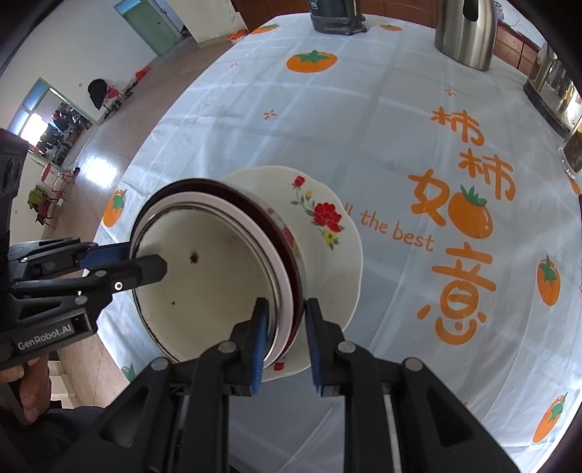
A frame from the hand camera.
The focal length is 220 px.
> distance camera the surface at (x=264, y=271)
105 millimeters
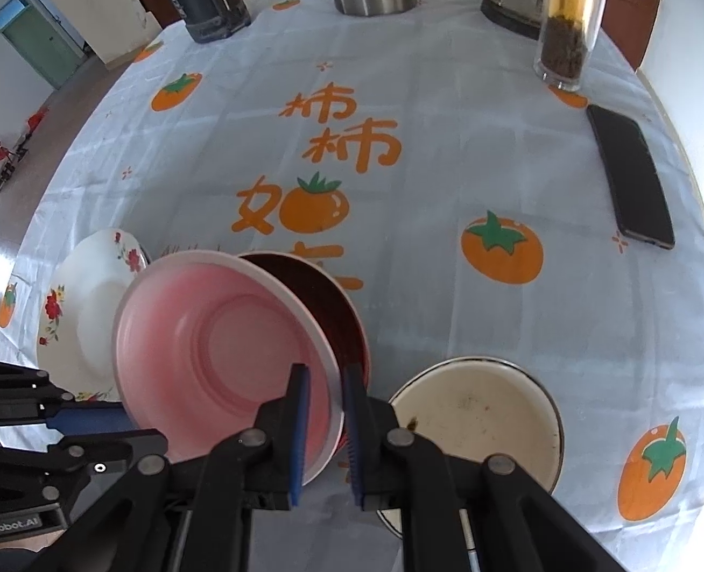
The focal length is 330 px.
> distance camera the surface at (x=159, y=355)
151 millimeters
